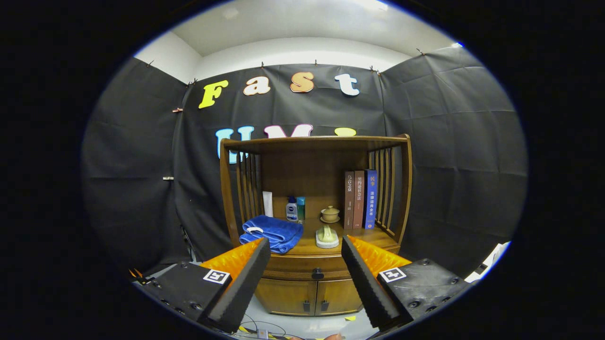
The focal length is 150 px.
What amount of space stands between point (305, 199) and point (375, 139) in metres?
0.492

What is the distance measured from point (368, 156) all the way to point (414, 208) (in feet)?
2.055

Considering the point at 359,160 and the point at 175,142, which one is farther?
the point at 175,142

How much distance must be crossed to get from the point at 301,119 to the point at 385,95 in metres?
0.868

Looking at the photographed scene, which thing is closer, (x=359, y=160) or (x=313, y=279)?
(x=313, y=279)

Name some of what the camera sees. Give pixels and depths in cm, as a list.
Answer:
- folded blue towel [273, 232]: 46.3 cm
- lidded cup [330, 214]: 65.7 cm
- wooden countertop [377, 238]: 47.2 cm
- small green ornament [327, 236]: 46.2 cm

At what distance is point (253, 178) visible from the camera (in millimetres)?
649

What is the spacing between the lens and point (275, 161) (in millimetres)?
763

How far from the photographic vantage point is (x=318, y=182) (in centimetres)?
75.5

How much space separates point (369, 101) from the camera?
3.771 feet

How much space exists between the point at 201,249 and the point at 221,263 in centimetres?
156.1

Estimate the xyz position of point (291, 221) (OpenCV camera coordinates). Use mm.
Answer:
(-68, 256, 735)

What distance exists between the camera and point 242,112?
1.087m

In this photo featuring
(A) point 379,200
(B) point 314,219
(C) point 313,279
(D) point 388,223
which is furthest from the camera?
(B) point 314,219

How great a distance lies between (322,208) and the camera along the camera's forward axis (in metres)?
0.759

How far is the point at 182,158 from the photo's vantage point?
1058 mm

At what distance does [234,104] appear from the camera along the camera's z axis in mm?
1081

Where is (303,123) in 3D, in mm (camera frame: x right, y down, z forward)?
(-15, -464, 1126)
